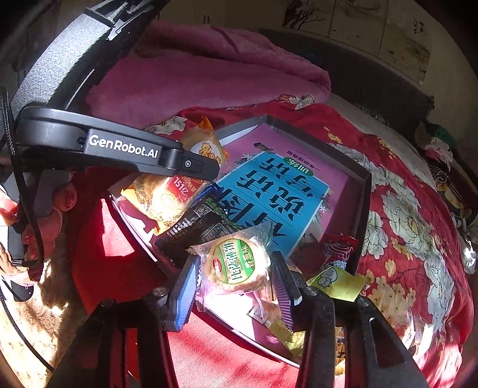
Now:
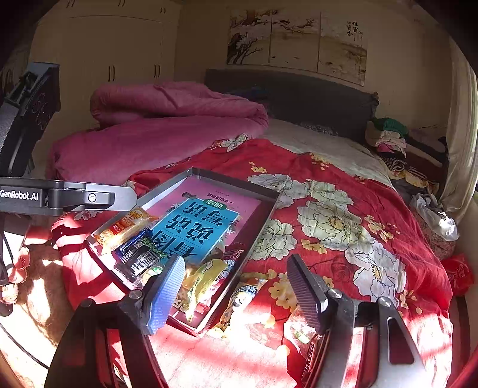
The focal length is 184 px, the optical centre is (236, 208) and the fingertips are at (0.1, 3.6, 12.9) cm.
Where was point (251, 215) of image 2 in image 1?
[342, 192]
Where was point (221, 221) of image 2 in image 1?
[311, 191]
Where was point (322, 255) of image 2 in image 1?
[409, 262]
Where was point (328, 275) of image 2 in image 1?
[413, 287]
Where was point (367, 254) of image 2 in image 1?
[437, 269]
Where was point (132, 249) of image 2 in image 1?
[191, 218]
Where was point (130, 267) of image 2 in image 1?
[189, 247]
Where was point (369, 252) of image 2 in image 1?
[439, 267]
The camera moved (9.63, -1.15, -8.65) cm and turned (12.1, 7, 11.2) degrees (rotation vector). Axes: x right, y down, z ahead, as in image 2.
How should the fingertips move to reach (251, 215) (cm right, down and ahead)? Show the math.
In image 1: (342, 192)
Lens distortion: too large to triangulate
Depth: about 34.7 cm
Right of the camera = (x - centre x) * depth / focal length = (251 - 236) * 34.7 / 184 = 2.8 cm
Down from the camera = (y - centre y) * depth / focal length = (215 - 208) * 34.7 / 184 = 1.3 cm
From the fingertips = (right, down, depth) - fingertips = (2.8, 1.3, 34.7) - (0.1, 3.6, 12.9) = (2.7, -2.3, 21.8) cm
Between the fingers? no
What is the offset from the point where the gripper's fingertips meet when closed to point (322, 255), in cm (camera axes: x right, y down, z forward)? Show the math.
In image 1: (409, 262)
Lens distortion: too large to triangulate
Depth: about 25.9 cm
Right of the camera: about 13.4 cm
Down from the camera: about 7.4 cm
From the fingertips = (right, down, depth) - fingertips = (13.4, 7.4, 25.9) - (0.1, 3.6, 12.9) = (13.3, 3.8, 13.0) cm
Between the fingers? no
